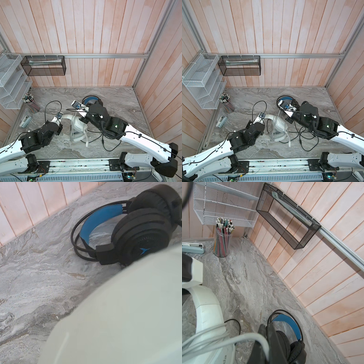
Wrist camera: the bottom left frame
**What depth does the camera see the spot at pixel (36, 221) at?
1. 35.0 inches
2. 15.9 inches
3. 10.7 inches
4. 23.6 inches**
4

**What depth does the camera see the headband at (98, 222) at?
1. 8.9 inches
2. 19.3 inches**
2

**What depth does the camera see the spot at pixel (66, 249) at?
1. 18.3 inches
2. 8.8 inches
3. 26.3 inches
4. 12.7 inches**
1

